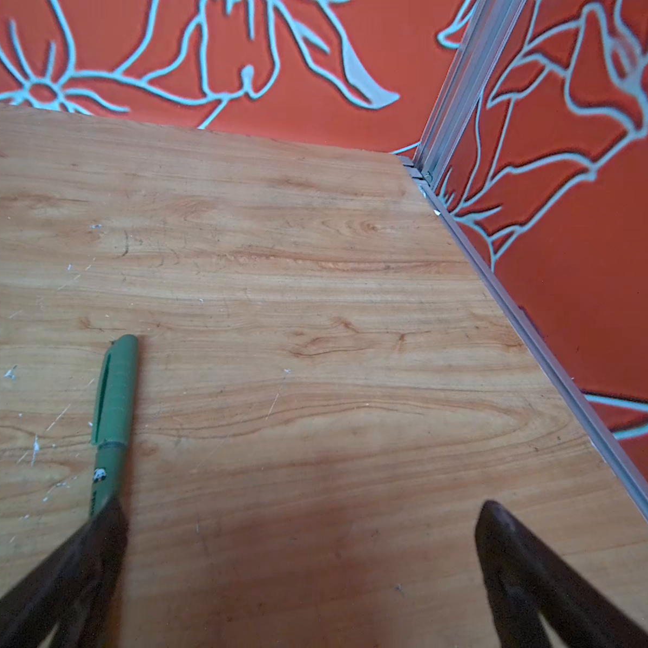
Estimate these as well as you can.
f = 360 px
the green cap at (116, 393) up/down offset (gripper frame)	2.3 cm down
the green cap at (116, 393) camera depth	17.5 cm
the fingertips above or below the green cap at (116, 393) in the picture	Below
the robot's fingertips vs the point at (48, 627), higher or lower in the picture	Higher
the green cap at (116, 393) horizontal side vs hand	Left
